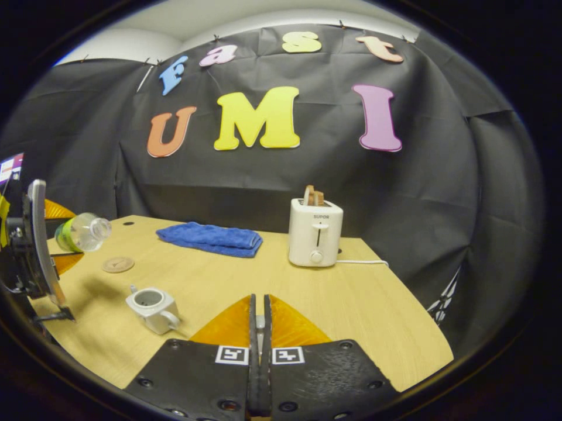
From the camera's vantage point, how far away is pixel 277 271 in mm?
414

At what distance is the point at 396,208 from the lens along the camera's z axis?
548 millimetres

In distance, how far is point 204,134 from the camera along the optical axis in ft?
2.258

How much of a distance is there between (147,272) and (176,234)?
0.240 meters

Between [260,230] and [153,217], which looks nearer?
[260,230]

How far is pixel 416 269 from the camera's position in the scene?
53.6 centimetres

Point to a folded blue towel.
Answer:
(209, 239)

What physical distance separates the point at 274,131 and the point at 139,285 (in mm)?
670

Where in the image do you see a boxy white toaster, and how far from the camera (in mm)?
(314, 234), 414 mm

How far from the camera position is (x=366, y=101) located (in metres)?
0.471

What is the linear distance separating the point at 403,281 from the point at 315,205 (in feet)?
1.714

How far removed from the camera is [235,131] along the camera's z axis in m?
0.658

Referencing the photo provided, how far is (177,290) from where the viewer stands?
11.11 inches

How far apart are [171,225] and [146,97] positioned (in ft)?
3.186

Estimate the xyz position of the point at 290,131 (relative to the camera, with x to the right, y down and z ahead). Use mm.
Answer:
(37, -318, 606)

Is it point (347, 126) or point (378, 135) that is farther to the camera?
point (347, 126)

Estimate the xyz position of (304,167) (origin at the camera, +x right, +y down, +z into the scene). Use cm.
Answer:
(8.2, -16.6, 61.3)

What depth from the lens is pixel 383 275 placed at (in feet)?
1.236

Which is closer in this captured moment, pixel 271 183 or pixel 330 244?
pixel 330 244
